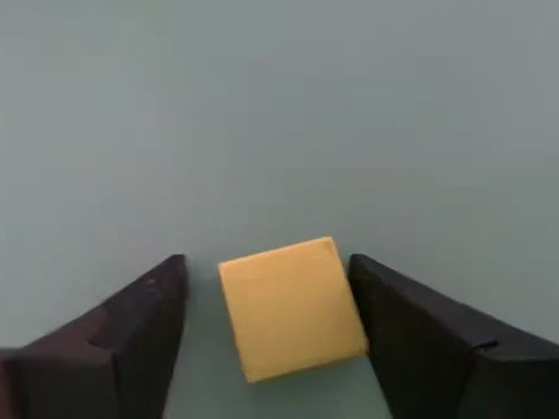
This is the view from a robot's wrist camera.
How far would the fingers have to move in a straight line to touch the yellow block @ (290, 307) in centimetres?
Approx. 2.5 cm.
